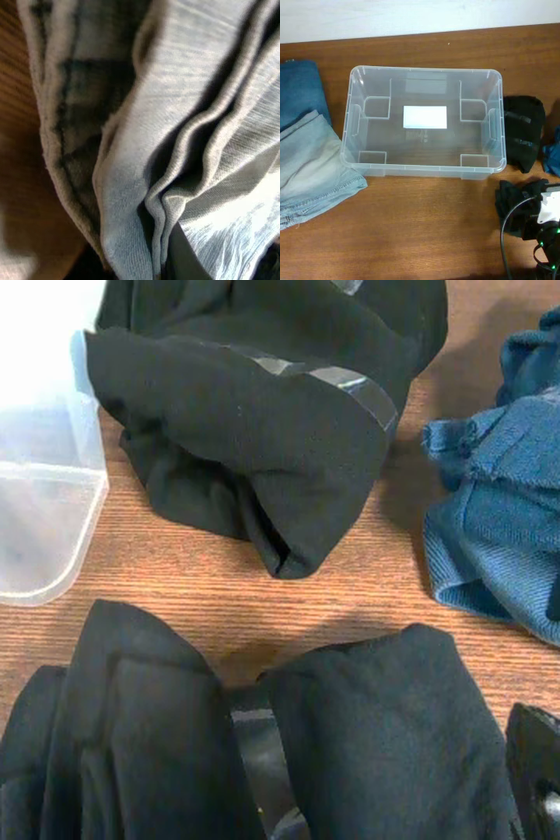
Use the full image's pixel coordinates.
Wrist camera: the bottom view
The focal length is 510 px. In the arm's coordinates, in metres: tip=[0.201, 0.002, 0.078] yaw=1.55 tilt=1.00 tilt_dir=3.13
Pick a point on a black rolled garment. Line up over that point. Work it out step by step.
Black rolled garment: pixel (246, 731)
Where the gripper would land: (226, 794)
Error right in the picture ≈ 0.006 m
Error up in the picture ≈ 0.021 m
Picture right, in the arm's axes = (cos(yaw), sin(yaw)) = (cos(1.55), sin(1.55)) = (0.021, 1.000)
Picture up, in the arm's axes = (-sin(yaw), cos(yaw)) = (-1.000, 0.021)
Move = error right × picture right + error up × picture up = 0.006 × (0.021, 1.000) + 0.021 × (-1.000, 0.021) = (-0.021, 0.006) m
New position = tip + move = (0.201, 0.002) + (-0.021, 0.006) = (0.180, 0.008) m
Distance to move = √((-0.021)² + 0.006²) = 0.022 m
Already lined up (within 0.02 m)? 0.022 ≥ 0.02, so no
